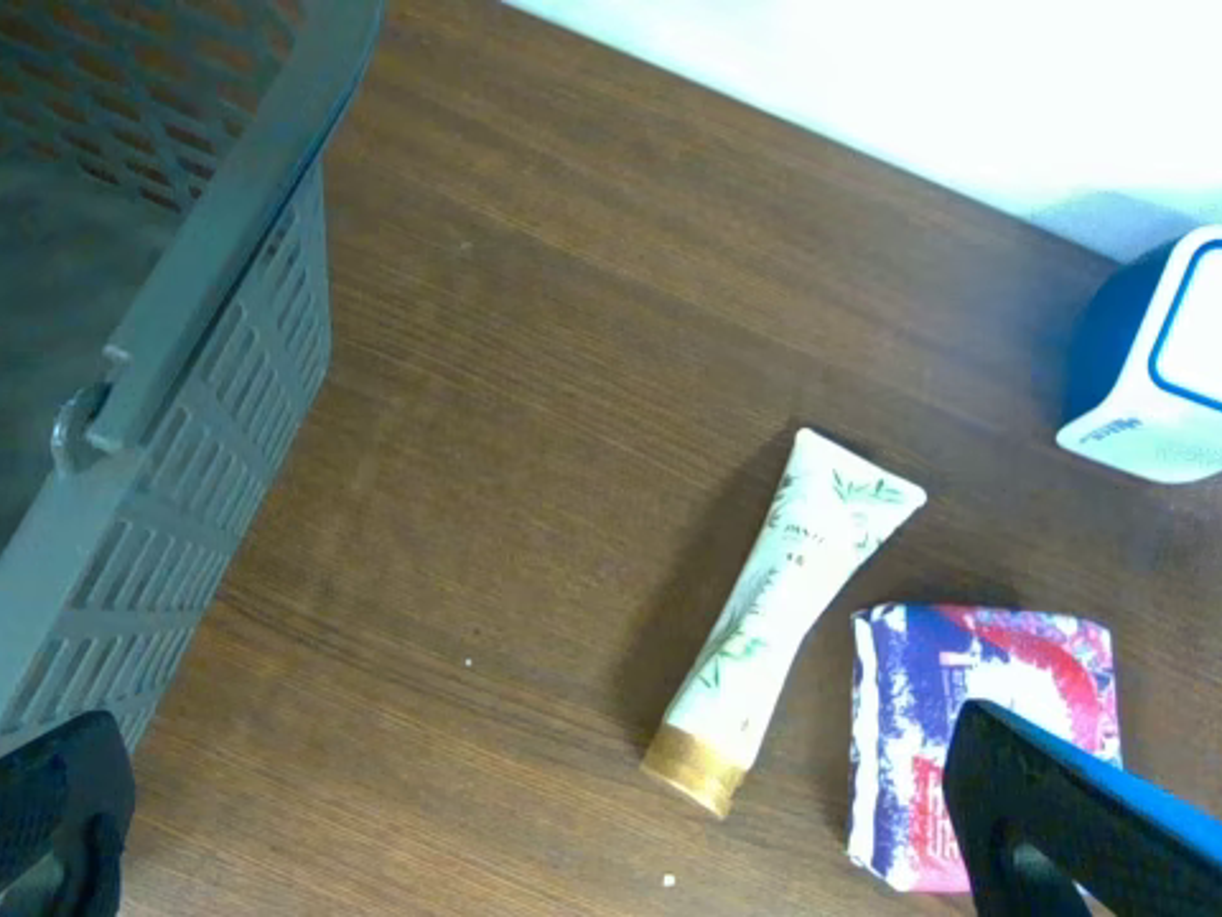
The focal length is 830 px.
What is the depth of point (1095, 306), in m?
0.514
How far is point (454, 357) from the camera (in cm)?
48.4
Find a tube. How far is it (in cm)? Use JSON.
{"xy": [838, 508], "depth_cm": 45.4}
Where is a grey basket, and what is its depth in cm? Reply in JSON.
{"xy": [29, 245], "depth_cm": 46.4}
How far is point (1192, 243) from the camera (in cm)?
44.5
